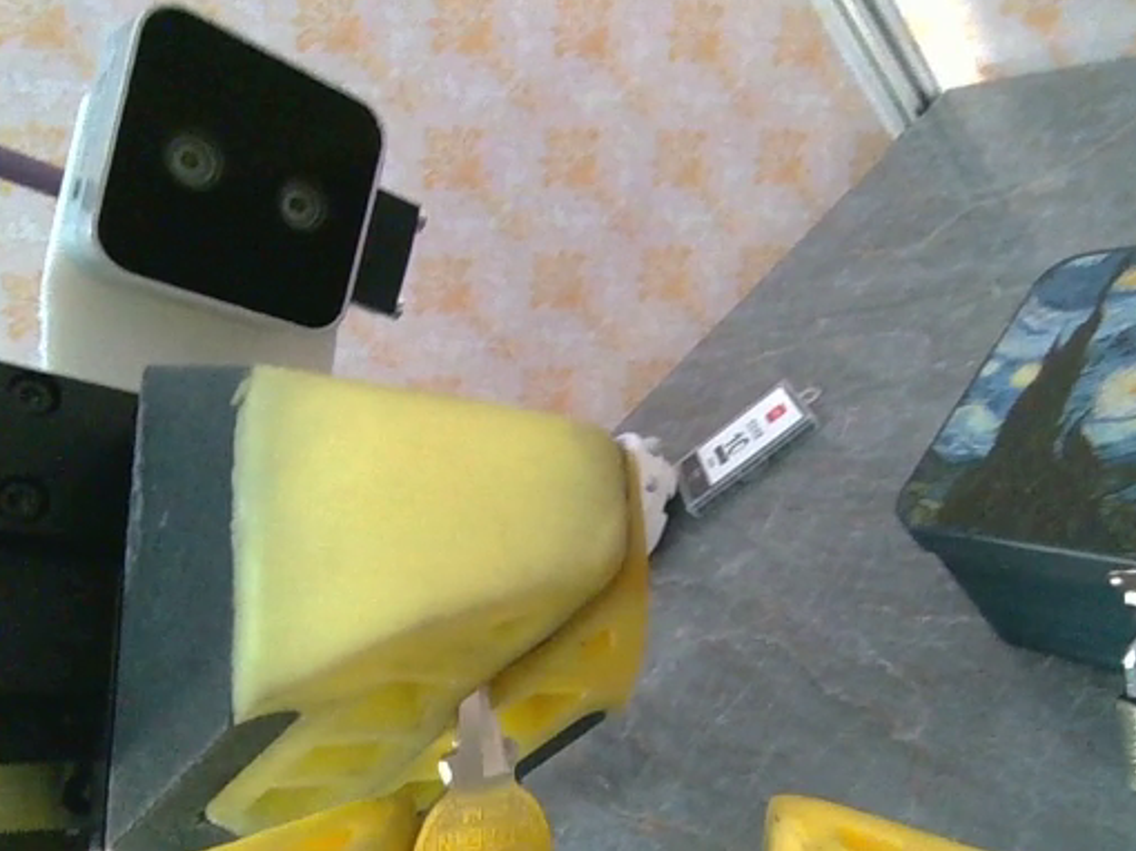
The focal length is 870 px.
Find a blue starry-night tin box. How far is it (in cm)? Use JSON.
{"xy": [1119, 437], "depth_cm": 25.1}
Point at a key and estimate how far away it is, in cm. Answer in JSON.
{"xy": [484, 823], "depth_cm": 8.9}
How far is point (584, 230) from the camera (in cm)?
70.7
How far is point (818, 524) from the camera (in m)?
0.44
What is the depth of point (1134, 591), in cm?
23.2
